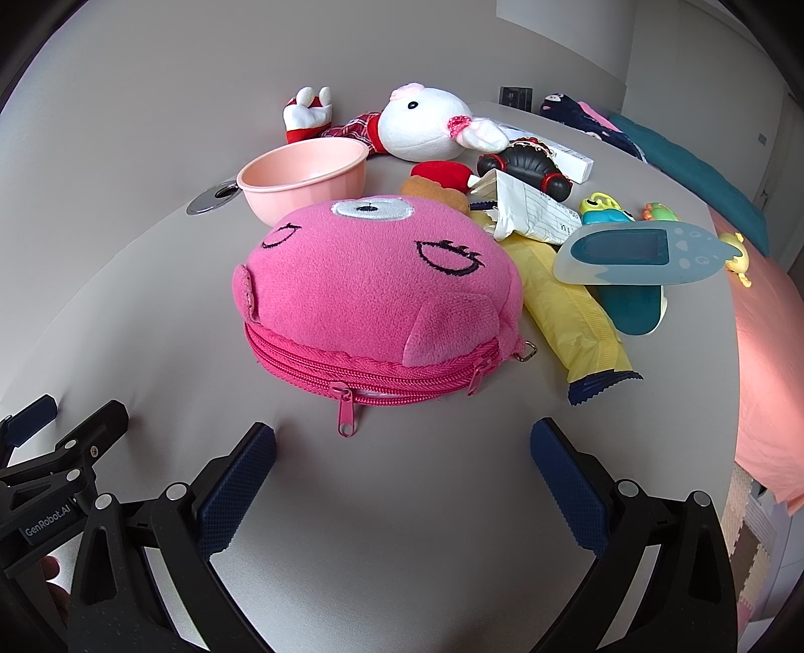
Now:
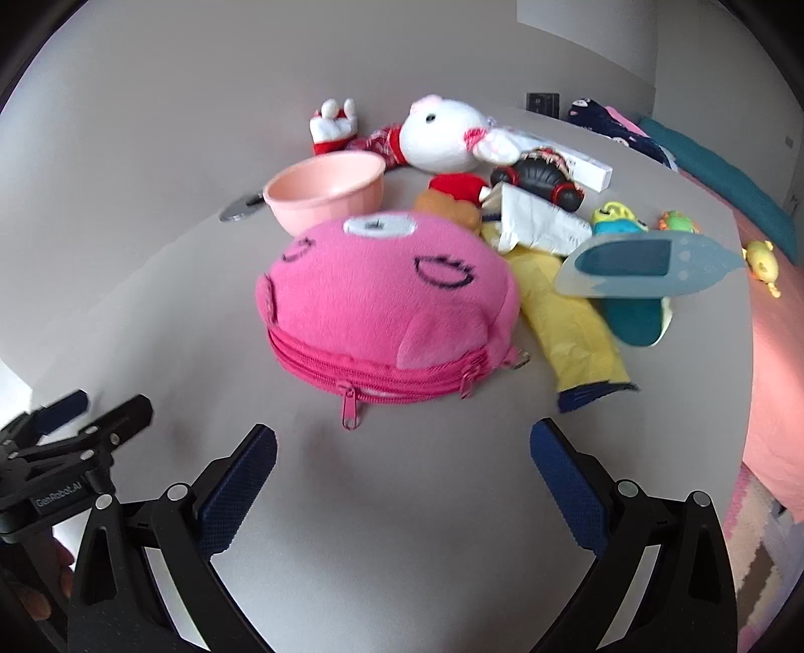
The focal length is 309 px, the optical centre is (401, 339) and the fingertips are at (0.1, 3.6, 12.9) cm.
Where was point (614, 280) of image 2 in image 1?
[616, 268]
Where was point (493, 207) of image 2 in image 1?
[483, 194]
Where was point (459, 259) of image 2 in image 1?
[462, 245]
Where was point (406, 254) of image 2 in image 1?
[406, 238]
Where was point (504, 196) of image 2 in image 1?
[498, 182]
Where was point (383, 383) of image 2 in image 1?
[385, 382]
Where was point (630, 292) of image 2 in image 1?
[633, 279]
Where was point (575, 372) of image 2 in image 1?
[583, 362]
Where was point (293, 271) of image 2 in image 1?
[276, 259]
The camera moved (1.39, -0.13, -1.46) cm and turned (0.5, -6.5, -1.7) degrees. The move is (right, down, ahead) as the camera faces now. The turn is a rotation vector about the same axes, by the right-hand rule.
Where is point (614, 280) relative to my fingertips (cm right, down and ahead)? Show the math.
In image 1: (616, 268)
Lens distortion: too large to triangulate
Estimated depth: about 12.4 cm
Right of the camera: about 10.5 cm
Down from the camera: about -2.9 cm
Offset = (right, down, depth) - fingertips = (10.5, -2.9, 12.4) - (0.1, 3.6, 12.9) = (10.4, -6.5, -0.5) cm
Between the fingers? no
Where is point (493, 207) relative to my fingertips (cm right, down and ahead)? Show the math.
In image 1: (483, 194)
Lens distortion: large, but it mostly cancels out here
Corrected for the turn = (483, 194) rotated by (-0.5, 6.5, 1.7) degrees = (526, 195)
Shift in x = 526 - 493 = 33 px
Pixels from centre = 526 - 401 = 125 px
Depth = (focal length * move right - pixels from centre * move ahead) / shift = (309 * 1.39 - 125 * (-1.46)) / 33 = (429.51 - (-182.5)) / 33 = 612.01 / 33 = 18.5 cm
Right of the camera: about 6.1 cm
Down from the camera: about -8.8 cm
Offset = (right, down, depth) - fingertips = (6.1, -8.8, 18.5) - (0.1, 3.6, 12.9) = (6.0, -12.4, 5.6) cm
Between the fingers? no
